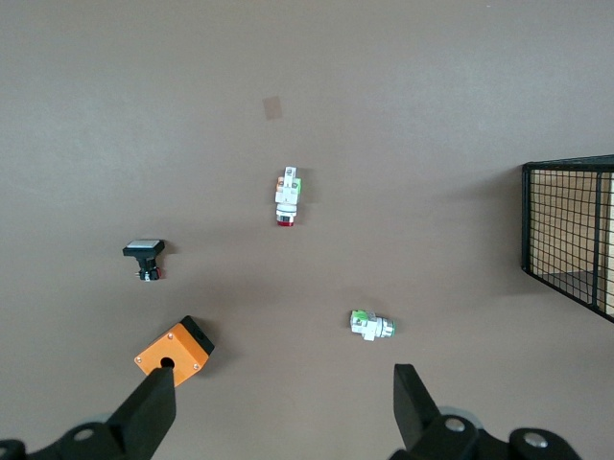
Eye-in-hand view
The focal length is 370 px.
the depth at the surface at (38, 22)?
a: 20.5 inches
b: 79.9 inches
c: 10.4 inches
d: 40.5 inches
a
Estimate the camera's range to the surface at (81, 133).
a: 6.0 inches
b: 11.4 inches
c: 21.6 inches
c
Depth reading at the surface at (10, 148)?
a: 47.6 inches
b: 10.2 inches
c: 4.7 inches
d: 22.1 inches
d
